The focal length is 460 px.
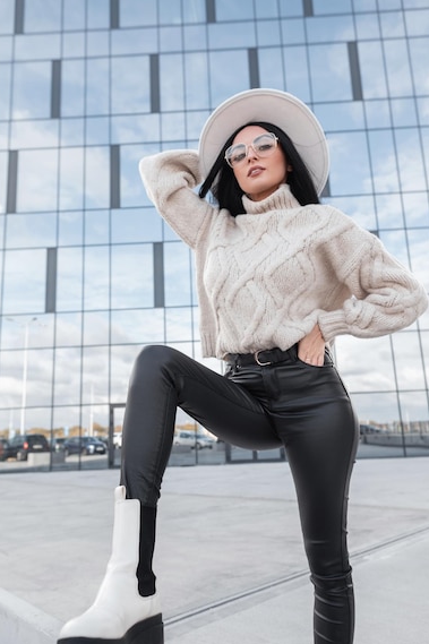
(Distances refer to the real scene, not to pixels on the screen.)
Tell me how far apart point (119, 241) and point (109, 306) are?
250 cm

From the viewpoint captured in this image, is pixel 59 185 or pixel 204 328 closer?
pixel 204 328

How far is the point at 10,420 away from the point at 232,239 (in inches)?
646

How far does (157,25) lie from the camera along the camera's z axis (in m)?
18.8

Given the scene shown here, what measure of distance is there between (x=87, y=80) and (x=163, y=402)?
807 inches

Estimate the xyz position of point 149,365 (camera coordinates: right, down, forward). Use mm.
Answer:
(-176, 118, 1250)

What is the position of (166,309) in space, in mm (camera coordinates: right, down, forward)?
(-1705, -438, 16466)

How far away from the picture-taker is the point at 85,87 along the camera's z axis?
18570 mm

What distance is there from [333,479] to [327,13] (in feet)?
70.7

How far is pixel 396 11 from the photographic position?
1826cm

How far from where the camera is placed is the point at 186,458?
54.2ft

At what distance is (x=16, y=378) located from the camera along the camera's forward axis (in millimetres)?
15688

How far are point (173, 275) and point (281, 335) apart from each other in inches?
606

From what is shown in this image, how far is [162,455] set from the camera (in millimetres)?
1187

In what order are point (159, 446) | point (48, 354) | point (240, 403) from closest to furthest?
point (159, 446) < point (240, 403) < point (48, 354)

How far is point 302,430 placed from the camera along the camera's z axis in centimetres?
139

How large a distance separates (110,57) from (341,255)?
2060cm

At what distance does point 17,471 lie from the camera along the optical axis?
15262mm

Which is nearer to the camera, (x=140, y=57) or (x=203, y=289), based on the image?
(x=203, y=289)

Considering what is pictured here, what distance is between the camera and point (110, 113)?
18424 millimetres

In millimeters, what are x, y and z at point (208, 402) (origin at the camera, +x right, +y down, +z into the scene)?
(-16, 236, 1334)

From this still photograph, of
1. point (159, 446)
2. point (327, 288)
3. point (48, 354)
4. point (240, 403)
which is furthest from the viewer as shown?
point (48, 354)

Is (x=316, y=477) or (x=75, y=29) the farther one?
(x=75, y=29)
